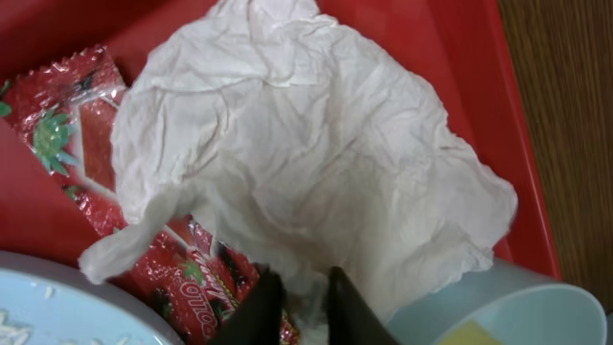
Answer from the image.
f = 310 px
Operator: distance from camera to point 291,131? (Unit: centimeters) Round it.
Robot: 9 centimeters.
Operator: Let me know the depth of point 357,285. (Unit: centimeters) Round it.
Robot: 10 centimeters.
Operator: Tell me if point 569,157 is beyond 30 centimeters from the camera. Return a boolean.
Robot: False
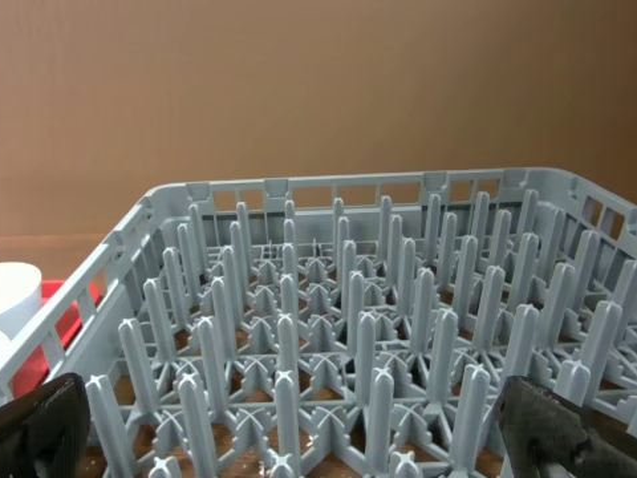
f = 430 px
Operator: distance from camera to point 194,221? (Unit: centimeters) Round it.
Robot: 48 centimeters.
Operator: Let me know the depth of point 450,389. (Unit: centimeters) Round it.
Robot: 33 centimeters.
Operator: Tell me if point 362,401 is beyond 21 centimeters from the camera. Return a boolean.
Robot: True
